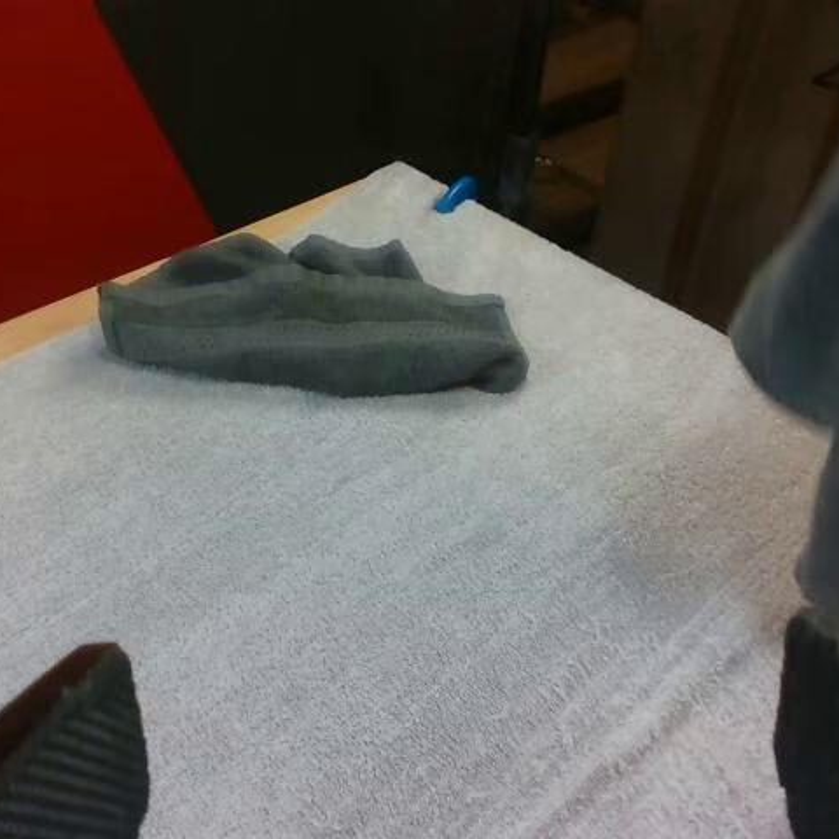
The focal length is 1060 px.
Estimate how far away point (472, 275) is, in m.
0.781
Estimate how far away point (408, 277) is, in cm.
74.3
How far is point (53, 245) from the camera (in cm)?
103.5
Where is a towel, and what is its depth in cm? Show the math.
Location: (336, 318)
Edges: (99, 300), (509, 328)
Apparent size = √((509 - 99)² + (328 - 300)²) = 411 px
Physical size ≈ 26.8 cm
Distance from the camera = focal length × physical size / apparent size = 1060 × 26.8 / 411 = 69.1 cm
